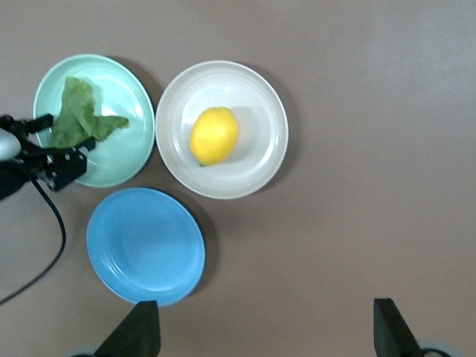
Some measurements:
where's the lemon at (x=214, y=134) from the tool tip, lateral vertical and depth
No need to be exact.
left by 88 millimeters, up by 71 millimeters and forward by 333 millimeters
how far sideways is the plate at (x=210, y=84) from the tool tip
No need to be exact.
left by 104 millimeters
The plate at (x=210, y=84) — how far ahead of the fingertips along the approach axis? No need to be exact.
around 389 millimeters
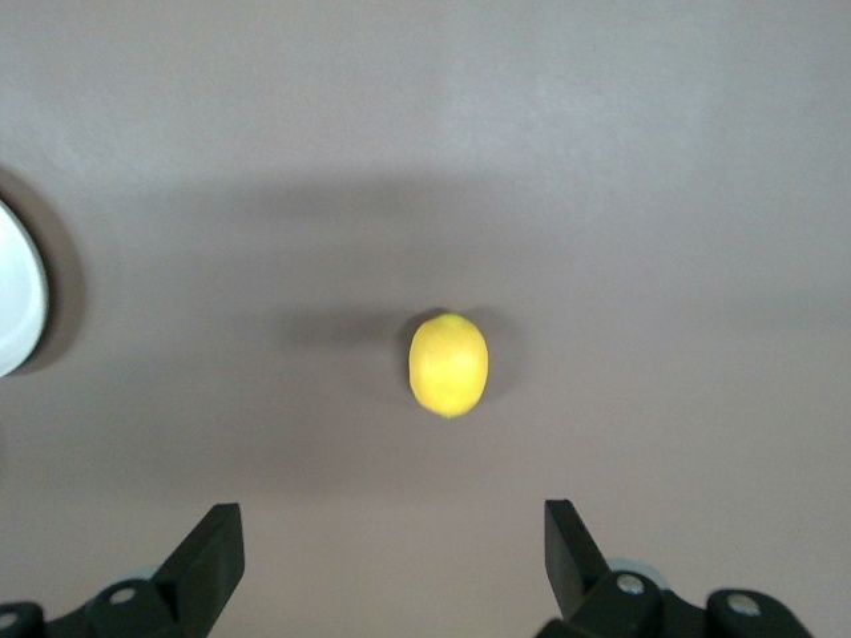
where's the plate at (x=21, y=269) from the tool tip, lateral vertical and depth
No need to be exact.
left by 325 millimeters, up by 72 millimeters and forward by 274 millimeters
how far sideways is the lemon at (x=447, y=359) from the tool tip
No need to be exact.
right by 27 millimeters
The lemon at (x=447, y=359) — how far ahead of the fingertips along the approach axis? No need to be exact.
around 219 millimeters
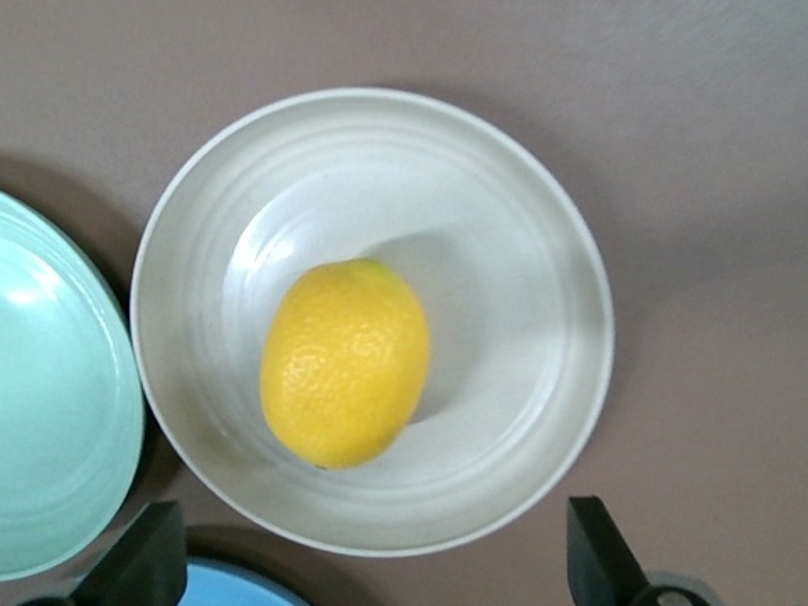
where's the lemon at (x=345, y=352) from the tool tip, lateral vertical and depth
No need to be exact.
left by 14 millimeters, up by 24 millimeters and forward by 65 millimeters
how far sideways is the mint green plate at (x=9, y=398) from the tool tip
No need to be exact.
left by 188 millimeters
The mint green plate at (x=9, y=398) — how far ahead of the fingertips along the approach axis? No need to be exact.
around 152 millimeters
